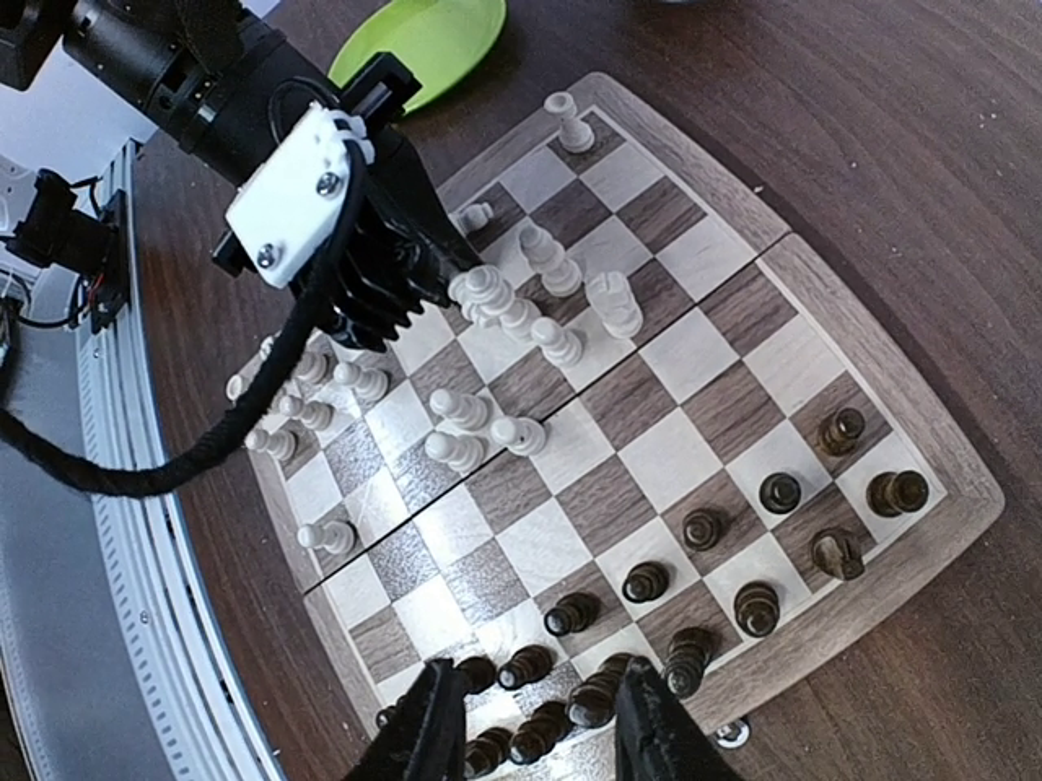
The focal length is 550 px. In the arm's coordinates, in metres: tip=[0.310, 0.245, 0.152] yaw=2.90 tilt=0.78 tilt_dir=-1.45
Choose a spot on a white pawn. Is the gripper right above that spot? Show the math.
White pawn: at (562, 349)
Spot straight below the gripper: (640, 614)
Offset right in the image ≈ -0.023 m
Offset up in the image ≈ 0.105 m
Image right, in the arm's axes = (cos(yaw), sin(yaw)) = (cos(2.90), sin(2.90)) = (-0.971, 0.239)
Image up, in the arm's axes = (-sin(yaw), cos(yaw)) = (-0.239, -0.971)
Move = offset right × image right + offset up × image up = -0.023 × (-0.971, 0.239) + 0.105 × (-0.239, -0.971) = (-0.003, -0.107) m
New position = tip + move = (0.310, 0.245) + (-0.003, -0.107) = (0.307, 0.138) m
Distance to move = √((-0.003)² + (-0.107)²) = 0.107 m
Lined up (within 0.02 m)? 0.107 ≥ 0.02, so no
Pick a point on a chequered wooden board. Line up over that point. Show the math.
Chequered wooden board: at (671, 422)
Spot straight below the gripper: (640, 614)
Offset right in the image ≈ 0.016 m
Offset up in the image ≈ 0.073 m
Image right, in the arm's axes = (cos(yaw), sin(yaw)) = (cos(2.90), sin(2.90)) = (-0.971, 0.239)
Image up, in the arm's axes = (-sin(yaw), cos(yaw)) = (-0.239, -0.971)
Move = offset right × image right + offset up × image up = 0.016 × (-0.971, 0.239) + 0.073 × (-0.239, -0.971) = (-0.033, -0.067) m
New position = tip + move = (0.310, 0.245) + (-0.033, -0.067) = (0.277, 0.178) m
Distance to move = √((-0.033)² + (-0.067)²) = 0.075 m
Already lined up (within 0.02 m)? 0.075 ≥ 0.02, so no
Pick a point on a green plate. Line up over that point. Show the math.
Green plate: at (440, 36)
Spot straight below the gripper: (640, 614)
Offset right in the image ≈ -0.110 m
Offset up in the image ≈ 0.376 m
Image right, in the arm's axes = (cos(yaw), sin(yaw)) = (cos(2.90), sin(2.90)) = (-0.971, 0.239)
Image up, in the arm's axes = (-sin(yaw), cos(yaw)) = (-0.239, -0.971)
Move = offset right × image right + offset up × image up = -0.110 × (-0.971, 0.239) + 0.376 × (-0.239, -0.971) = (0.017, -0.391) m
New position = tip + move = (0.310, 0.245) + (0.017, -0.391) = (0.327, -0.146) m
Distance to move = √(0.017² + (-0.391)²) = 0.391 m
Already lined up (within 0.02 m)? 0.391 ≥ 0.02, so no
